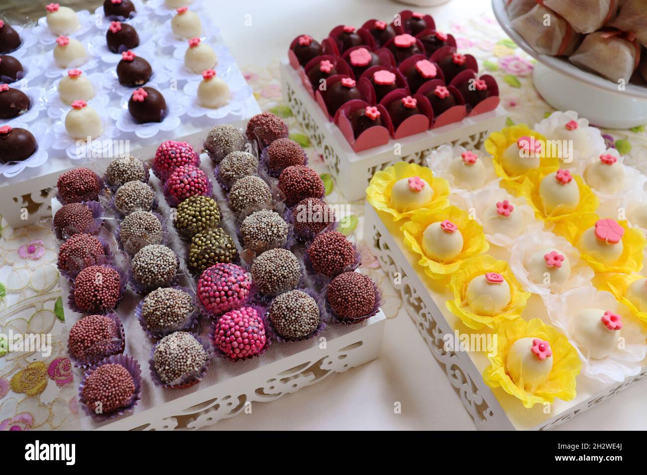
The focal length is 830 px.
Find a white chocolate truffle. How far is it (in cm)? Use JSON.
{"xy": [529, 362], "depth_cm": 49.8}
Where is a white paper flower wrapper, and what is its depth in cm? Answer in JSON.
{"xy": [537, 244], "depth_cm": 57.0}
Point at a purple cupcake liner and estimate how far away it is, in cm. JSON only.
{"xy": [136, 379], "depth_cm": 50.2}
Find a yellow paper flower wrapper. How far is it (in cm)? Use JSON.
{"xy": [557, 373], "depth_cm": 50.5}
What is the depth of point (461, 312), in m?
0.531
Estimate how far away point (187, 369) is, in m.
0.494
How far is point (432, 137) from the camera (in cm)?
66.9
